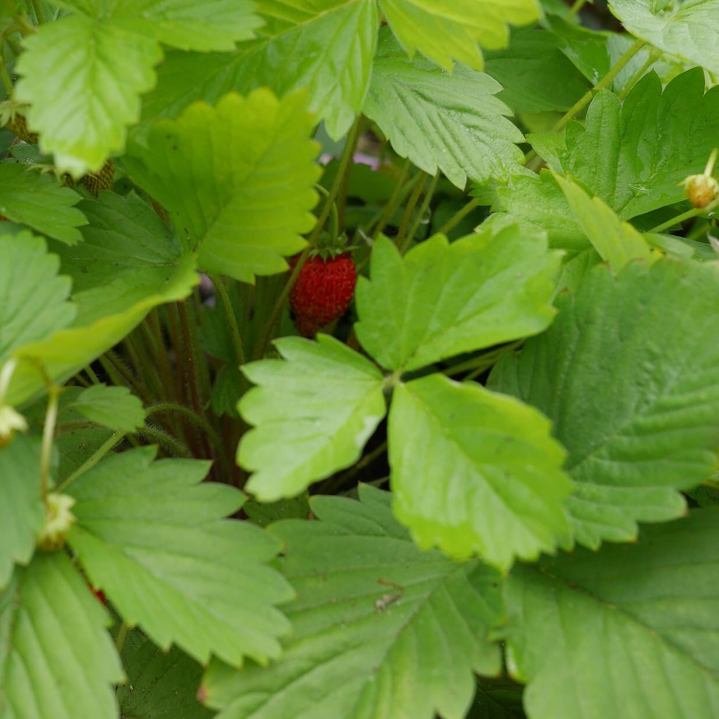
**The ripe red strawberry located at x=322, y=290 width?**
Best guess: 1.4 centimetres.

